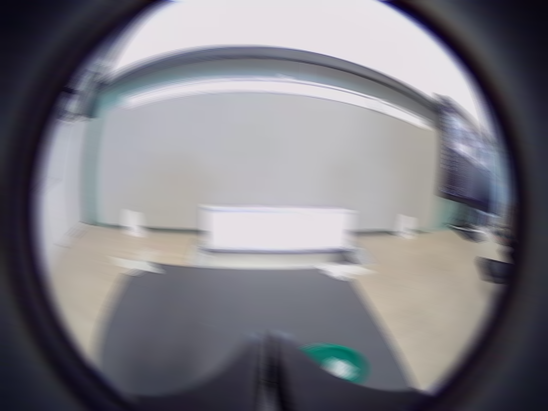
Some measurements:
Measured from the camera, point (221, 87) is 39.8 cm away.
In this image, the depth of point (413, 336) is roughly 22.3 cm.
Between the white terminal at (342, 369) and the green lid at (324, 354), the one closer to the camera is the white terminal.
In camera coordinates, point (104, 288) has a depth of 26.3 cm.
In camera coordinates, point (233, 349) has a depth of 22.6 cm.
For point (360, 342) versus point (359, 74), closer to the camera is point (360, 342).
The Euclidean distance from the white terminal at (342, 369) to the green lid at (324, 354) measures 4.2 cm.
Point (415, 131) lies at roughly 46.9 cm from the camera.
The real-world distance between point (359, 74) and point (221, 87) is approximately 30.9 cm.
